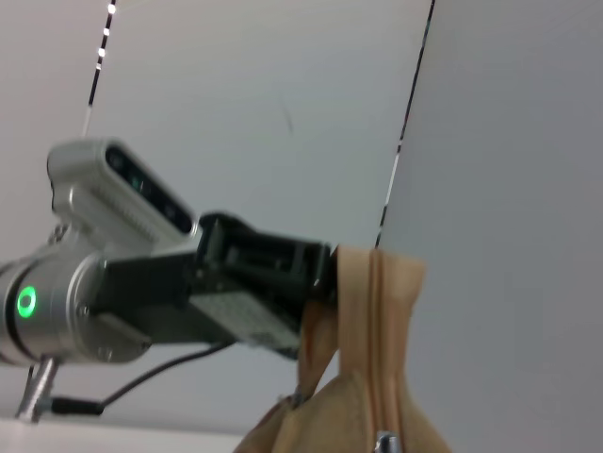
<question>When you look at this picture and think about how far things are from the camera, which would you say is nearer, the spot at [369, 54] or the zipper @ [379, 341]?</question>
<answer>zipper @ [379, 341]</answer>
<question>When you look at this picture and think about how far things are from the camera, which would you say is nearer, the bag @ [396, 284] or the spot at [86, 154]?</question>
<answer>bag @ [396, 284]</answer>
<question>When you look at this picture and think about how far things are from the camera, which would you say is nearer, the spot at [118, 303] or the spot at [530, 114]?</question>
<answer>spot at [118, 303]</answer>
<question>When you look at this picture and think about how far things are from the camera, which would you say is nearer, the spot at [222, 58] or the spot at [17, 276]?</question>
<answer>spot at [17, 276]</answer>
<question>How far away does the spot at [397, 311] sit from the point where this was shot (centimeters)? Digits only.</question>
<answer>19.2</answer>
<question>How far is it from the bag @ [396, 284] over to the zipper @ [379, 341] (centimeters)? Digits only.</question>
<answer>2.0</answer>
